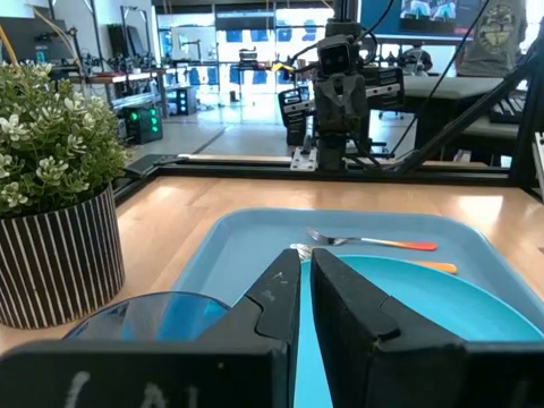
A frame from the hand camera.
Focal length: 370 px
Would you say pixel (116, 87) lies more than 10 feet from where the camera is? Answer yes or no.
yes
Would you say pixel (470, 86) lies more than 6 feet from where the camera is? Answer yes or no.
no
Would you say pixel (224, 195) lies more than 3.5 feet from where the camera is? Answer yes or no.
no
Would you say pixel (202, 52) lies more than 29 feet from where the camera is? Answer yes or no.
no
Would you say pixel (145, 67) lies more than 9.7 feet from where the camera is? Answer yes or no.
yes
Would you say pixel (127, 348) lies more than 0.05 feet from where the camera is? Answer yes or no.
yes
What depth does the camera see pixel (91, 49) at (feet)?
14.4 feet
